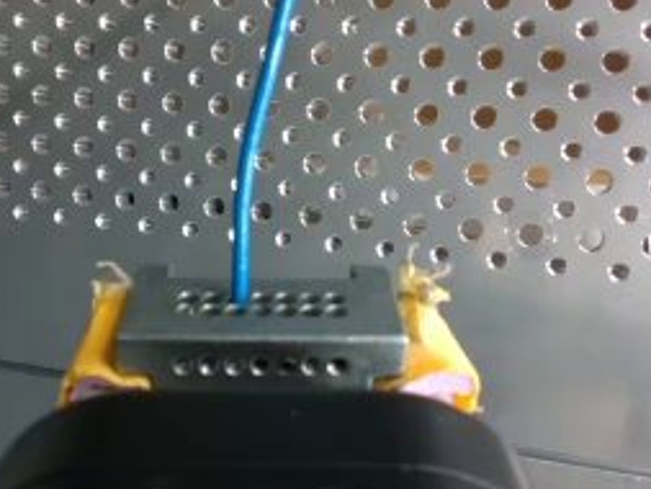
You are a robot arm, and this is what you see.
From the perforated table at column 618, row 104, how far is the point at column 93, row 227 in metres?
0.206 m

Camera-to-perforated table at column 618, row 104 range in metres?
0.271 m

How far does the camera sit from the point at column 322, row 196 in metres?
0.297 m

